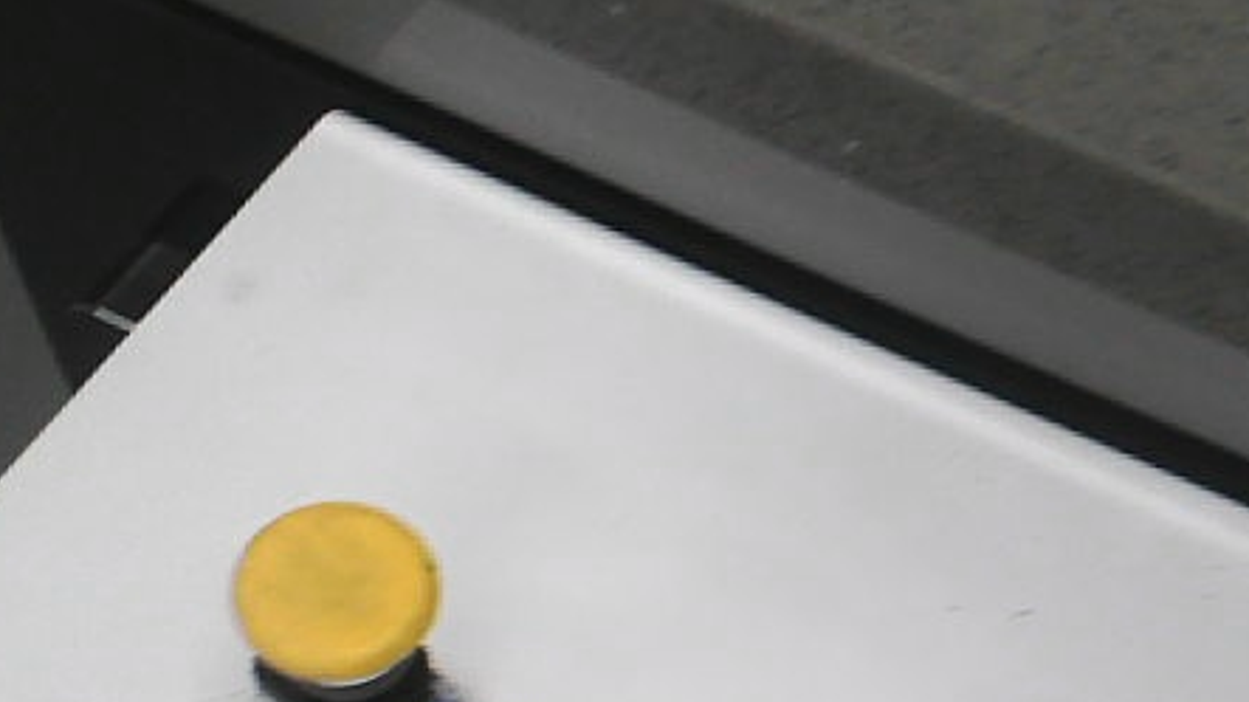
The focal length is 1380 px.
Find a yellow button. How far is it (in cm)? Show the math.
Pixel: (336, 587)
Edge pixels: (235, 593), (438, 593)
Span in pixels = 438 - 235 = 203 px
Actual span: about 3.7 cm
Distance = focal length * actual span / span in pixels = 1380 * 3.7 / 203 = 25.2 cm
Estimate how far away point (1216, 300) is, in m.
0.35
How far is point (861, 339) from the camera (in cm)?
41.2
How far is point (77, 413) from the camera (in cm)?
35.4
